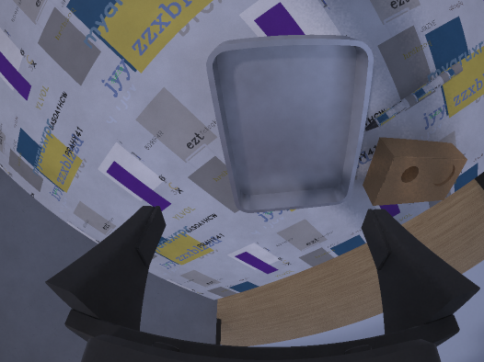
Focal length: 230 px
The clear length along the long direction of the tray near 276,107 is 173 mm.
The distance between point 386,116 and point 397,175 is 66 mm.
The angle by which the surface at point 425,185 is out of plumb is 90 degrees.
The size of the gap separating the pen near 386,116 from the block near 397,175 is 19 mm.
